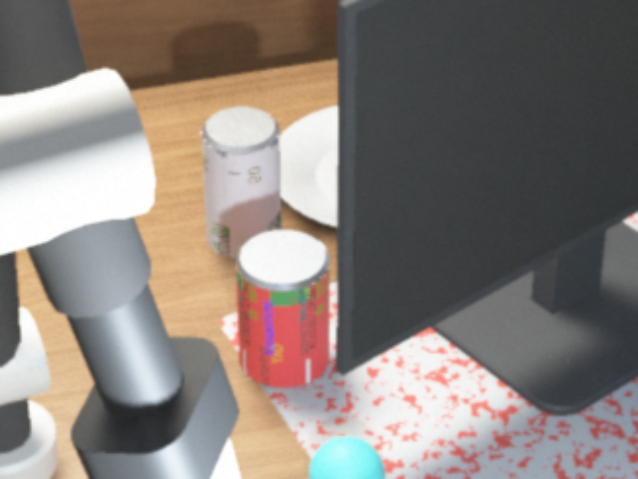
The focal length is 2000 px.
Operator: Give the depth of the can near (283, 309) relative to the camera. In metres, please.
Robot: 1.55 m
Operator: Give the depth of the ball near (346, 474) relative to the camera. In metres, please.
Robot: 1.46 m
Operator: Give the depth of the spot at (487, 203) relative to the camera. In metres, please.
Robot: 1.51 m
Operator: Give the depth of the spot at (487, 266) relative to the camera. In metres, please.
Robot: 1.55 m
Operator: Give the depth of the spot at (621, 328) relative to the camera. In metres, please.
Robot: 1.65 m
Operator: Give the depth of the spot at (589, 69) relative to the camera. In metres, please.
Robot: 1.51 m
